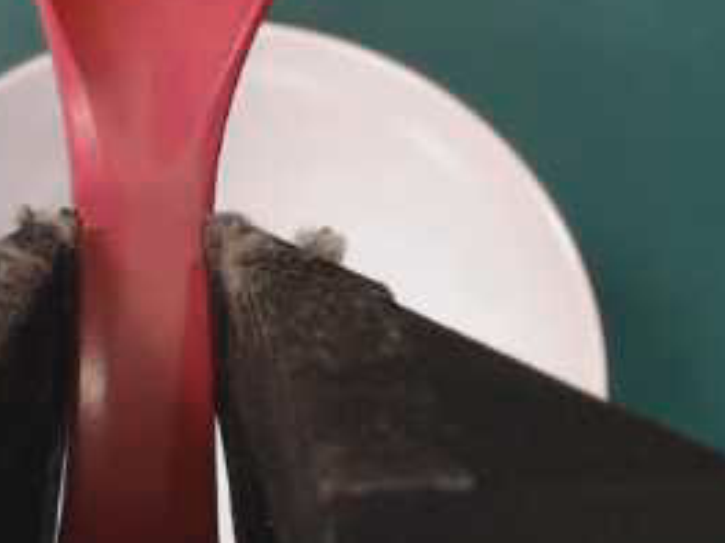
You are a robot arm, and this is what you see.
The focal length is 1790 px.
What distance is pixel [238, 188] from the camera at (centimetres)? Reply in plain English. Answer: Pixel [238, 188] has a depth from the camera of 39.3 centimetres.
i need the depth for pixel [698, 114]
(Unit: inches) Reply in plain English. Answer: Looking through the camera, pixel [698, 114] is about 17.7 inches away.
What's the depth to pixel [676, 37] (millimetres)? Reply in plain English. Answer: From the viewpoint of this photo, pixel [676, 37] is 460 millimetres away.
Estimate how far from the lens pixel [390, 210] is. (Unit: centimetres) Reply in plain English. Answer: The estimated depth of pixel [390, 210] from the camera is 38.7 centimetres.
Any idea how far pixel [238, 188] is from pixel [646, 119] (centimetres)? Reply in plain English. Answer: The actual distance between pixel [238, 188] and pixel [646, 119] is close to 11.3 centimetres.
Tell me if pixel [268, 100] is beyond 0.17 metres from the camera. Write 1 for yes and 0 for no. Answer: 1
